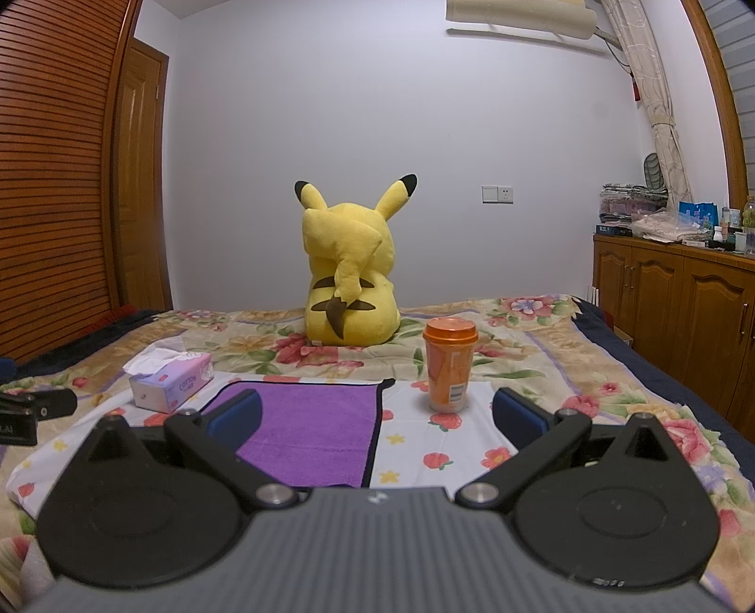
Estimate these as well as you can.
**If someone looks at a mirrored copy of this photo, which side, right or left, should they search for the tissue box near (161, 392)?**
right

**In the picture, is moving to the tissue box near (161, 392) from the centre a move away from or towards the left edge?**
towards

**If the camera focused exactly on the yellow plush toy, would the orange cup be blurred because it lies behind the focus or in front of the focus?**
in front of the focus

